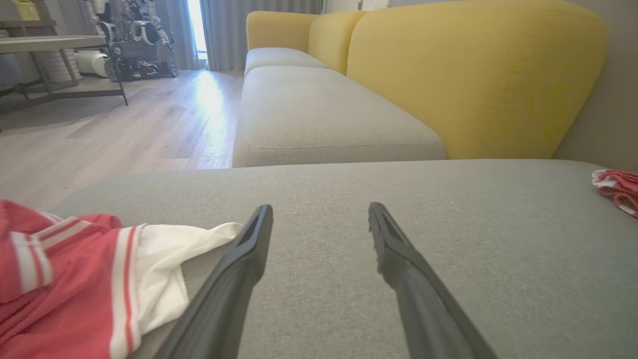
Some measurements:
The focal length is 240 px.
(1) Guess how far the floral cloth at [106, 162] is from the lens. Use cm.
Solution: not visible
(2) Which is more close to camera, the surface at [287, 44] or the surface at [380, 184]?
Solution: surface at [380, 184]
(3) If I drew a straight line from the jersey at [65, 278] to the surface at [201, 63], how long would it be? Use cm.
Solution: 372.5
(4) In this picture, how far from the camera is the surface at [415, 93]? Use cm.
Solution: 83.6
